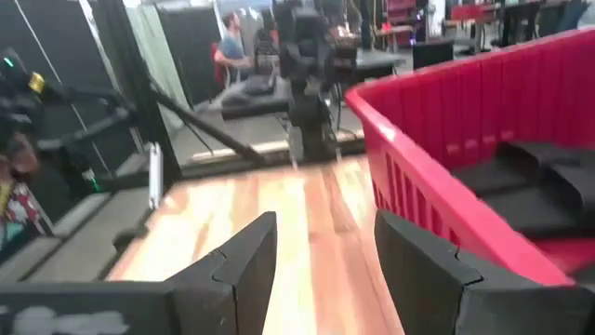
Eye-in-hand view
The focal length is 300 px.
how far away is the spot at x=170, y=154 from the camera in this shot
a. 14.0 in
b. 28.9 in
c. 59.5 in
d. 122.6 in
b
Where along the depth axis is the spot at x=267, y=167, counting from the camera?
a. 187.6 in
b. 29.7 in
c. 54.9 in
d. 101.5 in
b
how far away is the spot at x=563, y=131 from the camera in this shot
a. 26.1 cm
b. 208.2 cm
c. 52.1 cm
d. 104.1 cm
c
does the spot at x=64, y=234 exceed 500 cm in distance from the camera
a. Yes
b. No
b
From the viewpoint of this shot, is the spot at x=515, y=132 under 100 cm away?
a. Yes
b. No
a
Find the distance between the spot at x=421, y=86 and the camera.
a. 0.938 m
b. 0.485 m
b
